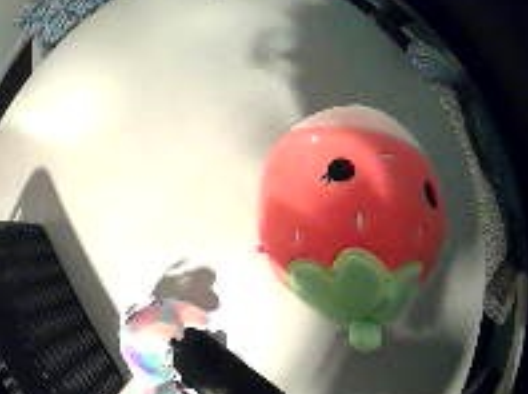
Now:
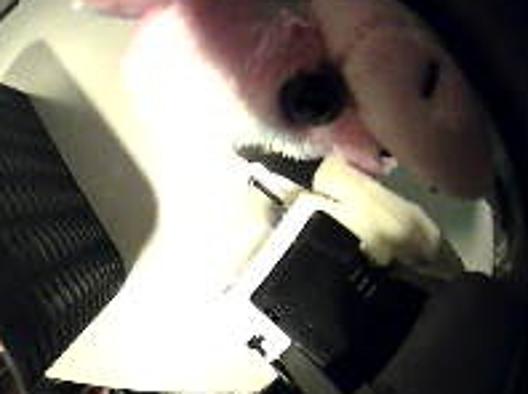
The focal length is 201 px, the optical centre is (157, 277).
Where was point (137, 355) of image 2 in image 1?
out of view
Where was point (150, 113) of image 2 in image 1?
[132, 295]
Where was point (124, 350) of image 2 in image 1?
out of view
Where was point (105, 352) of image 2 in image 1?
out of view
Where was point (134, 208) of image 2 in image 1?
hidden
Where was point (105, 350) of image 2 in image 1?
out of view
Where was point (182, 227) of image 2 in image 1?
hidden
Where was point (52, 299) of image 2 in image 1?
out of view
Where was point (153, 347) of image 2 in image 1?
out of view
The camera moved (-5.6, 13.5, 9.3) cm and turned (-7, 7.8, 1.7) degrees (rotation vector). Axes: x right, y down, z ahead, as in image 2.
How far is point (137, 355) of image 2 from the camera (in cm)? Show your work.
Match in image 1: out of view, so can't triangulate
Depth by eye ≈ 23.9 cm
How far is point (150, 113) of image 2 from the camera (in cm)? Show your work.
Match in image 1: (132, 295)
Lens distortion: too large to triangulate
Depth by eye ≈ 14.2 cm
